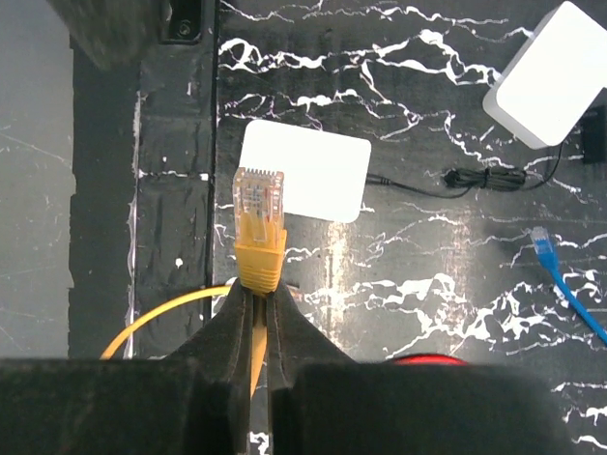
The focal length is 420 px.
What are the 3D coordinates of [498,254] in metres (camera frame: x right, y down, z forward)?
(0.173, 0.024, 0.390)

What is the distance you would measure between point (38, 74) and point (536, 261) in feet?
1.53

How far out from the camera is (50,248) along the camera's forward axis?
0.34m

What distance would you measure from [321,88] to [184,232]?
173mm

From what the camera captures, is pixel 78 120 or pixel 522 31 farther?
pixel 522 31

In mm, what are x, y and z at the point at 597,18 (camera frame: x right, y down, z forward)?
(258, -184, 392)

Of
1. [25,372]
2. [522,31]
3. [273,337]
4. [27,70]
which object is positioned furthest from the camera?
[522,31]

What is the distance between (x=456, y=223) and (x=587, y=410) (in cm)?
21.4

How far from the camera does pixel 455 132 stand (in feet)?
1.25

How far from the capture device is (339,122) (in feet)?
1.21

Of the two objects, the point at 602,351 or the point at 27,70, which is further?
the point at 602,351

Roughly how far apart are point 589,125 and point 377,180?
0.627ft

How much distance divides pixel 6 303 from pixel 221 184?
0.21 meters

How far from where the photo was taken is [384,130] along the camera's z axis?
374 mm

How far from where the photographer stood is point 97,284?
347 millimetres

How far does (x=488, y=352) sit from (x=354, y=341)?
0.405 ft

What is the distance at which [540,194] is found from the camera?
1.287 feet

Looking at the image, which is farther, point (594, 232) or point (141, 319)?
point (594, 232)

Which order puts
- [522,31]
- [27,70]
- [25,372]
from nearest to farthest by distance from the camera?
1. [25,372]
2. [27,70]
3. [522,31]

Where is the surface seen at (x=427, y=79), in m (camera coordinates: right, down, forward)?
(0.107, -0.129, 0.377)

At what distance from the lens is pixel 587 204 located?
39.8 centimetres

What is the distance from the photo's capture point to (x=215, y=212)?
35.8 centimetres

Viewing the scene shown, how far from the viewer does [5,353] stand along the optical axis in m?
0.34
